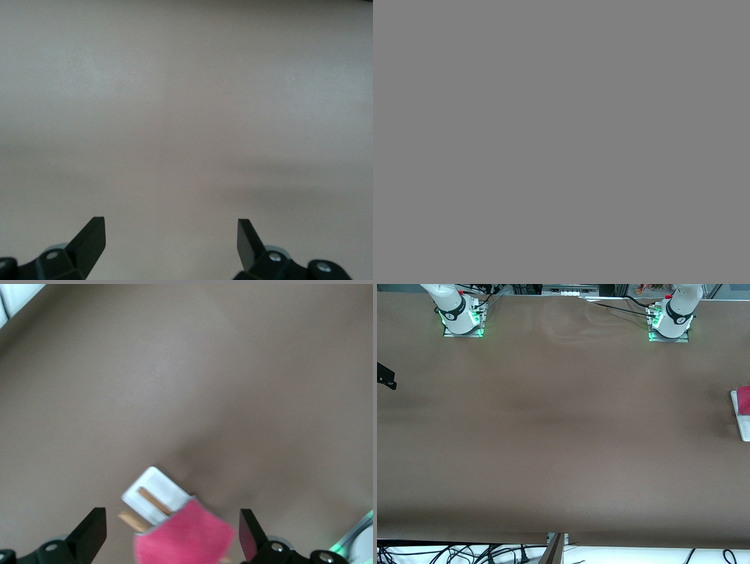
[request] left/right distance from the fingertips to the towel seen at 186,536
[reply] 0.006 m to the right.
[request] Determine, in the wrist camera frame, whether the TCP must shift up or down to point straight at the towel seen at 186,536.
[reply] Down.
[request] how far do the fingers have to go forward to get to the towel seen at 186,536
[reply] About 0.254 m.
